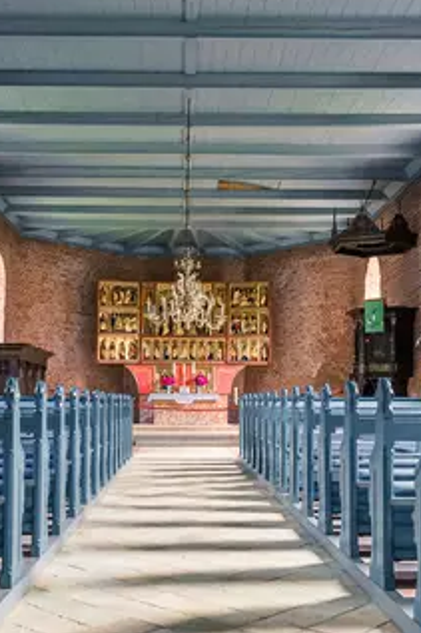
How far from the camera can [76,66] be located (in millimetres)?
9253

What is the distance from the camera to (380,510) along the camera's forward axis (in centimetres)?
342

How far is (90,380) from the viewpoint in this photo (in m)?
18.7

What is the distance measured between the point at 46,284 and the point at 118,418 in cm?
893

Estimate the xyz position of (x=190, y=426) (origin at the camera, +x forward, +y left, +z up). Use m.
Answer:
(18.01, 0.47, -2.54)

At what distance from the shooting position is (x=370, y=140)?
1175 cm

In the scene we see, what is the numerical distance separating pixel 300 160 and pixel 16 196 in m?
5.03

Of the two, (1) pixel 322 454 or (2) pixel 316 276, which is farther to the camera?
(2) pixel 316 276

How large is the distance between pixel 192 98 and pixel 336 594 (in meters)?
7.72

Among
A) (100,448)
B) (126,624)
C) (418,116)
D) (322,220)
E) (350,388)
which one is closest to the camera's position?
(126,624)

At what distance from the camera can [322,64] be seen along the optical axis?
9212mm

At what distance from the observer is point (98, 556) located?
433cm

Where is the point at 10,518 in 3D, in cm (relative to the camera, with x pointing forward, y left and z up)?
(341, 88, -89)

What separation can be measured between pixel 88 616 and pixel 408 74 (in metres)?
7.72

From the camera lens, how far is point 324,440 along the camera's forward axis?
478 centimetres

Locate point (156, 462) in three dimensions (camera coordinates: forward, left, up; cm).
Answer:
(1098, 76, -206)

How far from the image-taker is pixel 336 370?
59.3ft

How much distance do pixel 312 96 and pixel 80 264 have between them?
9772 millimetres

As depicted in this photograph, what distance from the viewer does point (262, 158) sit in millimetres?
12511

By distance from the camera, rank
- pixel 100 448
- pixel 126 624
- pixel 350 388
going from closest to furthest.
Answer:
pixel 126 624, pixel 350 388, pixel 100 448

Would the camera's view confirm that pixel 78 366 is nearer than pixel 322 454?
No

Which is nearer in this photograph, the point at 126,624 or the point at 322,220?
the point at 126,624

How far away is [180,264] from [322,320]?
12.7ft
